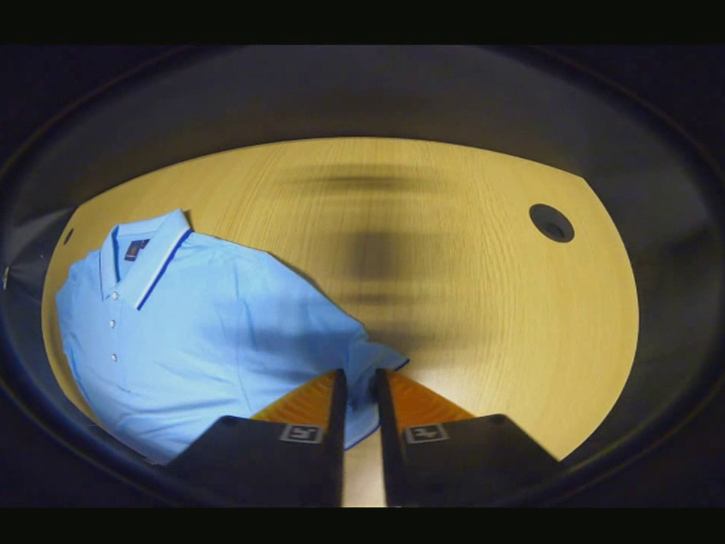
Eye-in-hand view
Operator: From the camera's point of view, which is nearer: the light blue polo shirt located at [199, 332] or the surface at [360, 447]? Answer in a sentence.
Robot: Between the light blue polo shirt located at [199, 332] and the surface at [360, 447], the one closer to the camera is the surface at [360, 447].
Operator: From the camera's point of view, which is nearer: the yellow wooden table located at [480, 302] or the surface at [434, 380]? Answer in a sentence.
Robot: Between the yellow wooden table located at [480, 302] and the surface at [434, 380], the one closer to the camera is the surface at [434, 380].
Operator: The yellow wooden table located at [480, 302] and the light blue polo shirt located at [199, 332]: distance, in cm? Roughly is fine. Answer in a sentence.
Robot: Between the yellow wooden table located at [480, 302] and the light blue polo shirt located at [199, 332], the distance is 20 cm.
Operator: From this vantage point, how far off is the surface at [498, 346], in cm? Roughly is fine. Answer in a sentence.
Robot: Seen from the camera, the surface at [498, 346] lies at a depth of 14 cm.
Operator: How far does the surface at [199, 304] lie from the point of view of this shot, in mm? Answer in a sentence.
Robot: Relative to the camera, the surface at [199, 304] sits at a depth of 150 mm.
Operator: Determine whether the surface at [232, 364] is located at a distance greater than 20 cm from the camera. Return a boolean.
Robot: false
